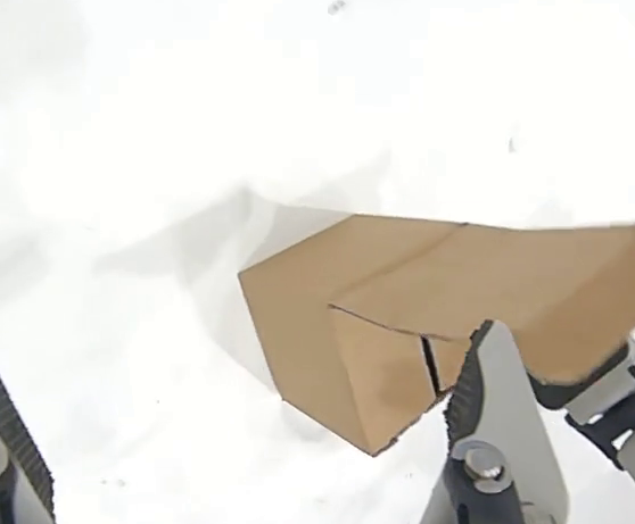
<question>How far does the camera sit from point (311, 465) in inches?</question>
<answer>13.2 inches</answer>
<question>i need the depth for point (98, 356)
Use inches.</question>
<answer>9.6 inches</answer>
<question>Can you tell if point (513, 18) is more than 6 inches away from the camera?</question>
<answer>yes</answer>
